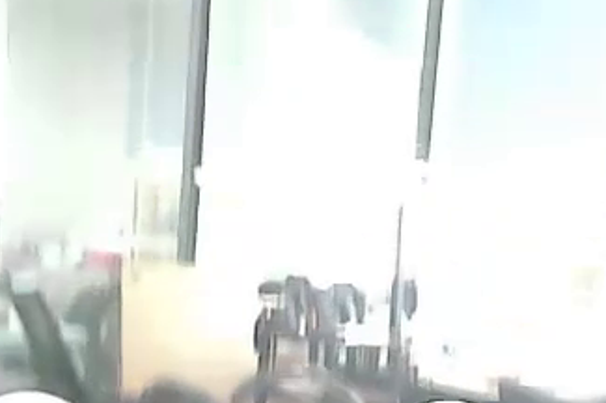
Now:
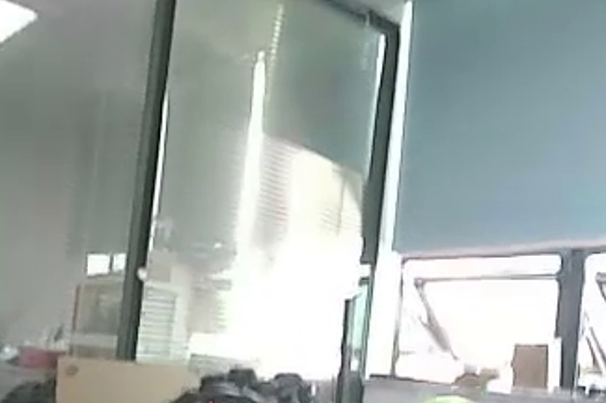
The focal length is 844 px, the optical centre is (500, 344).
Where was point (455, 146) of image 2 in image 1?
[509, 32]
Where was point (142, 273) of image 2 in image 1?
[198, 174]
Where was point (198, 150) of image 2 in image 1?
[248, 41]
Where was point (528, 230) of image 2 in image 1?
[584, 122]
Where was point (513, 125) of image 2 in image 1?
[570, 9]
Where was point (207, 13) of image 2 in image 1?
out of view
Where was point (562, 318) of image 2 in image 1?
out of view
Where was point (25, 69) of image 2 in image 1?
out of view
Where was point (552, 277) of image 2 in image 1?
out of view
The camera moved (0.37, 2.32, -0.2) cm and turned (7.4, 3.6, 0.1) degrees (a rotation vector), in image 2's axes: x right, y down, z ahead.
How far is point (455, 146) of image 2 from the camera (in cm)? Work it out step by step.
Same point in image 1: (509, 32)
Lens distortion: small
Corrected for the turn = (509, 32) rotated by (-7.4, -3.6, -0.1) degrees = (456, 151)
Parallax in y = 151 - 146 = 5 px, too small to triangulate
Depth by eye ≈ 311.0 cm
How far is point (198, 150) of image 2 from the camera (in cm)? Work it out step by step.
Same point in image 1: (248, 41)
Lens distortion: small
Corrected for the turn = (248, 41) rotated by (-7.4, -3.6, -0.1) degrees = (199, 155)
Parallax in y = 155 - 150 = 5 px, too small to triangulate
Depth by eye ≈ 293.9 cm
